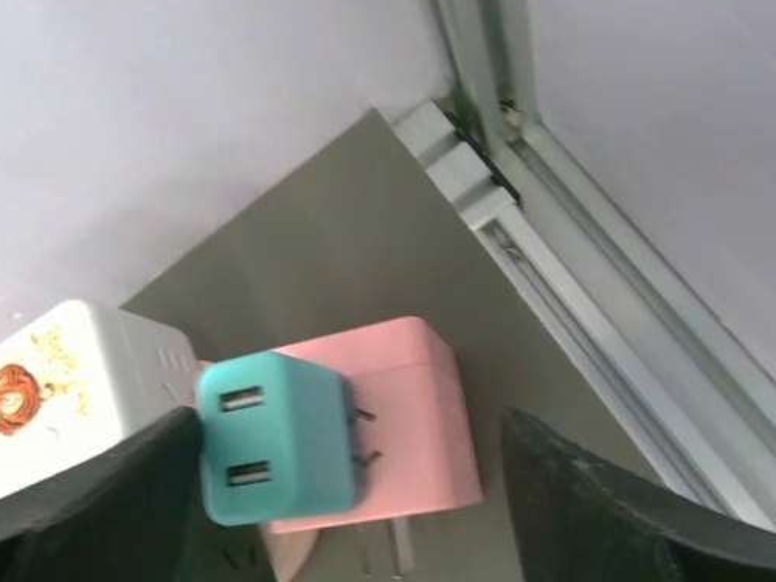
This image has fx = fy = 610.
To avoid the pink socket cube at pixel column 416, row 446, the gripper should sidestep left.
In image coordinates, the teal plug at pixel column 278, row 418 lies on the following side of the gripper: left.
